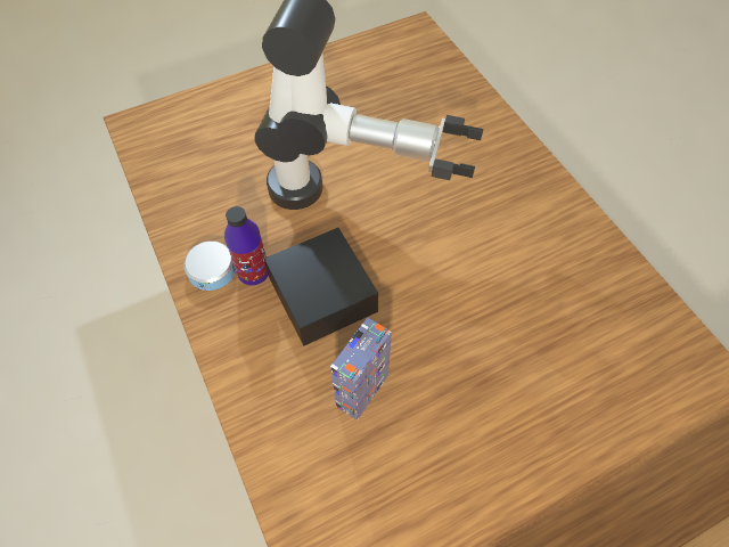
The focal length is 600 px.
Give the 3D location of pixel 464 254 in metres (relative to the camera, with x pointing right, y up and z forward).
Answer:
(0.177, 0.033, 1.062)

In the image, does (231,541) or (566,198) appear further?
(231,541)

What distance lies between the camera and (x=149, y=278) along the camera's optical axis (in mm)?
1789

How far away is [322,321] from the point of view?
934 mm

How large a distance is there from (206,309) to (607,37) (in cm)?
207.3

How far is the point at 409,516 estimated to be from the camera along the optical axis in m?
0.836

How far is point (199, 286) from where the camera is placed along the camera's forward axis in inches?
39.89

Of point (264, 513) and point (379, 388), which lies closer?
point (264, 513)

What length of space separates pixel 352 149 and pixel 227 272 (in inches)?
14.61

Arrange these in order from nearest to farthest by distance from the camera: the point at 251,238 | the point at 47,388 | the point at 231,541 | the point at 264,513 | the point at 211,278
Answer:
the point at 264,513 < the point at 251,238 < the point at 211,278 < the point at 231,541 < the point at 47,388

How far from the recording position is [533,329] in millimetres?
985

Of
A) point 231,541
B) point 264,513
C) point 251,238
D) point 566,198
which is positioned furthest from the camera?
point 231,541

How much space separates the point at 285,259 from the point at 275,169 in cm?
22.6

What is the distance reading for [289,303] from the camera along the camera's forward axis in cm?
93.7

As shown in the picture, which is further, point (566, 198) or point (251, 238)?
point (566, 198)

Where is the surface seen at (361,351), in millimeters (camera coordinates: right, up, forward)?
(-4, -103, 791)

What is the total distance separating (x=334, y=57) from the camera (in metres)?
1.337

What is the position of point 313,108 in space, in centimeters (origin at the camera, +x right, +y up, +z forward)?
(-7.7, 25.0, 91.0)

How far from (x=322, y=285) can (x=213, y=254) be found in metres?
0.210

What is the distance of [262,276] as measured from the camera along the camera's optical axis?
1.021 m

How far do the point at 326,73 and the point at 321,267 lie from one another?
545 millimetres

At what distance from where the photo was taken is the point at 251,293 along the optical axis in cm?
102.3

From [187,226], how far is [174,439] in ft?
2.282
